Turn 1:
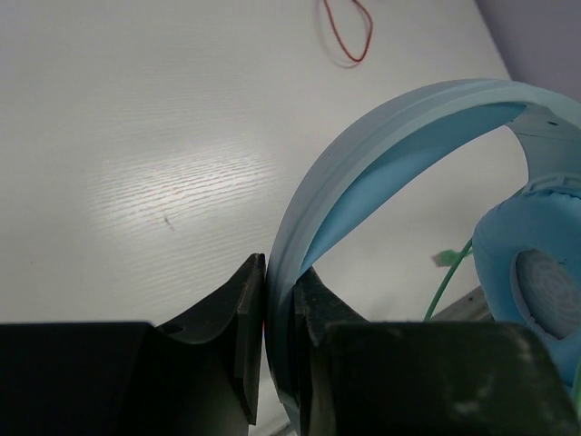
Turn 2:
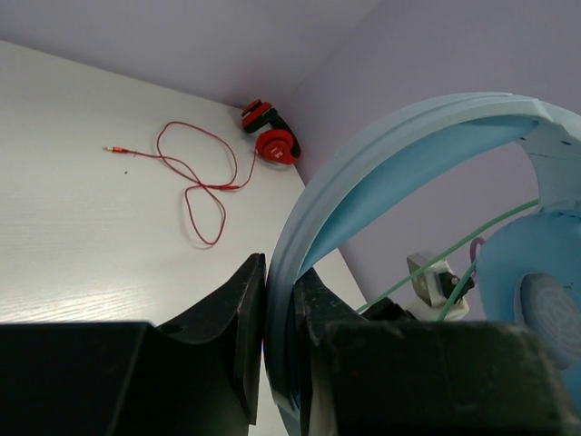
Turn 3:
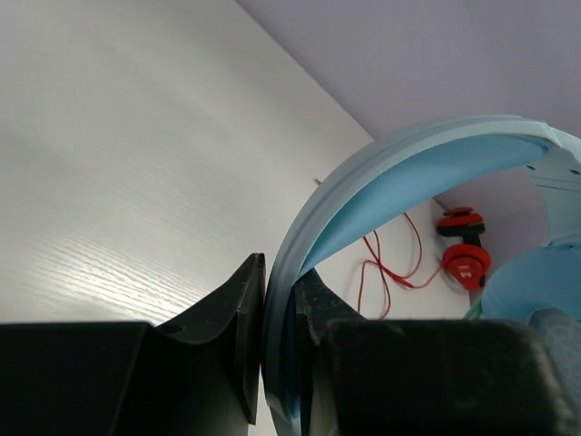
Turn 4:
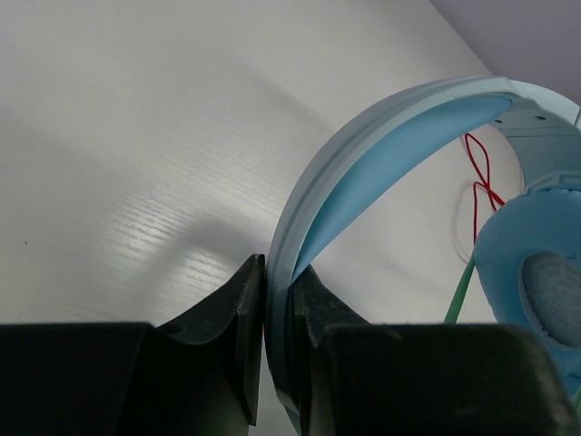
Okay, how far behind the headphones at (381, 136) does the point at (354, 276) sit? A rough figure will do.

18 centimetres

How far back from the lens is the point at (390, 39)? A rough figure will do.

42 centimetres

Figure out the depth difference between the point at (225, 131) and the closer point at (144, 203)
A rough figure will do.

4 centimetres

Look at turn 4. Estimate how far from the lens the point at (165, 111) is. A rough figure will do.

22 centimetres

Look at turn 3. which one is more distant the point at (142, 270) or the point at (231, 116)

the point at (231, 116)

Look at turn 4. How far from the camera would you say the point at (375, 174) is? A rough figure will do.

12 centimetres

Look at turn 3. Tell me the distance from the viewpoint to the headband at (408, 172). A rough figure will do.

13 centimetres

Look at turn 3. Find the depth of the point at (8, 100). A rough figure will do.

26 centimetres

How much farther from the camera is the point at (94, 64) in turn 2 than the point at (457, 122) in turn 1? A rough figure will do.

49 centimetres

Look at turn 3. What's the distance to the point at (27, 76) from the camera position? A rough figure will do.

27 centimetres

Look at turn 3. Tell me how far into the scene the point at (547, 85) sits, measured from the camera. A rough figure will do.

53 centimetres

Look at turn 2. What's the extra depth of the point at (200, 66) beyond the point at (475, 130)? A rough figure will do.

60 centimetres

